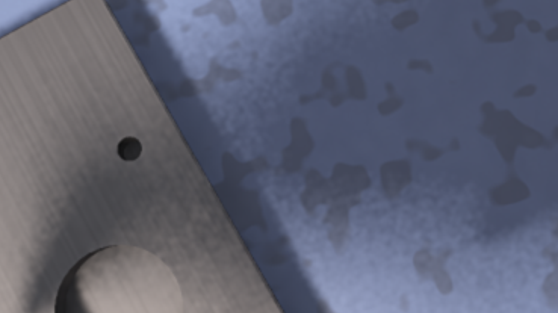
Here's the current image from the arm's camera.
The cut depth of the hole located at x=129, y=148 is 0.8 cm.
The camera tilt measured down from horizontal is 84°.
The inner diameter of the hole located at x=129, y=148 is 0.5 cm.
